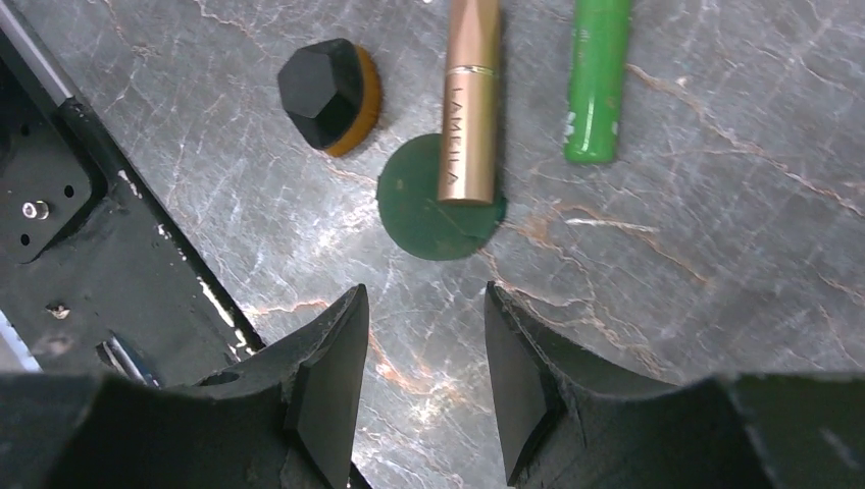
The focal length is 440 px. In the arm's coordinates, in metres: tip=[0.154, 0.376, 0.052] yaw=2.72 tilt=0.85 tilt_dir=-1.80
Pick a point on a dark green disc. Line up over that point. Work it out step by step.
Dark green disc: pixel (419, 219)
Where the gripper would land: (447, 279)
Offset right in the image ≈ -0.010 m
Offset up in the image ≈ 0.026 m
Image right, in the arm's axes = (cos(yaw), sin(yaw)) = (cos(2.72), sin(2.72)) = (-0.912, 0.409)
Image up, in the arm's axes = (-sin(yaw), cos(yaw)) = (-0.409, -0.912)
Move = offset right × image right + offset up × image up = -0.010 × (-0.912, 0.409) + 0.026 × (-0.409, -0.912) = (-0.002, -0.028) m
Target = tip + move = (0.154, 0.376) + (-0.002, -0.028) = (0.152, 0.348) m
Length of the move = √((-0.002)² + (-0.028)²) = 0.028 m
Already lined up (within 0.02 m)? 0.028 ≥ 0.02, so no
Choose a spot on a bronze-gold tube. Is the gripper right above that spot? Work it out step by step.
Bronze-gold tube: pixel (469, 112)
Where the gripper would land: (447, 279)
Offset right in the image ≈ 0.013 m
Offset up in the image ≈ 0.065 m
Image right, in the arm's axes = (cos(yaw), sin(yaw)) = (cos(2.72), sin(2.72)) = (-0.912, 0.409)
Image up, in the arm's axes = (-sin(yaw), cos(yaw)) = (-0.409, -0.912)
Move = offset right × image right + offset up × image up = 0.013 × (-0.912, 0.409) + 0.065 × (-0.409, -0.912) = (-0.038, -0.054) m
Target = tip + move = (0.154, 0.376) + (-0.038, -0.054) = (0.116, 0.322) m
Length of the move = √((-0.038)² + (-0.054)²) = 0.066 m
Lined up (within 0.02 m)? 0.066 ≥ 0.02, so no
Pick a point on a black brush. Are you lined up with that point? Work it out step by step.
Black brush: pixel (327, 94)
Where the gripper would land: (447, 279)
Offset right in the image ≈ -0.035 m
Offset up in the image ≈ 0.070 m
Image right, in the arm's axes = (cos(yaw), sin(yaw)) = (cos(2.72), sin(2.72)) = (-0.912, 0.409)
Image up, in the arm's axes = (-sin(yaw), cos(yaw)) = (-0.409, -0.912)
Move = offset right × image right + offset up × image up = -0.035 × (-0.912, 0.409) + 0.070 × (-0.409, -0.912) = (0.003, -0.078) m
Target = tip + move = (0.154, 0.376) + (0.003, -0.078) = (0.157, 0.298) m
Length of the move = √(0.003² + (-0.078)²) = 0.078 m
Lined up (within 0.02 m)? 0.078 ≥ 0.02, so no
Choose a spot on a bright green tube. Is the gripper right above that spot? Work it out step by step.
Bright green tube: pixel (597, 82)
Where the gripper would land: (447, 279)
Offset right in the image ≈ 0.058 m
Offset up in the image ≈ 0.074 m
Image right, in the arm's axes = (cos(yaw), sin(yaw)) = (cos(2.72), sin(2.72)) = (-0.912, 0.409)
Image up, in the arm's axes = (-sin(yaw), cos(yaw)) = (-0.409, -0.912)
Move = offset right × image right + offset up × image up = 0.058 × (-0.912, 0.409) + 0.074 × (-0.409, -0.912) = (-0.083, -0.044) m
Target = tip + move = (0.154, 0.376) + (-0.083, -0.044) = (0.071, 0.332) m
Length of the move = √((-0.083)² + (-0.044)²) = 0.094 m
Lined up (within 0.02 m)? 0.094 ≥ 0.02, so no
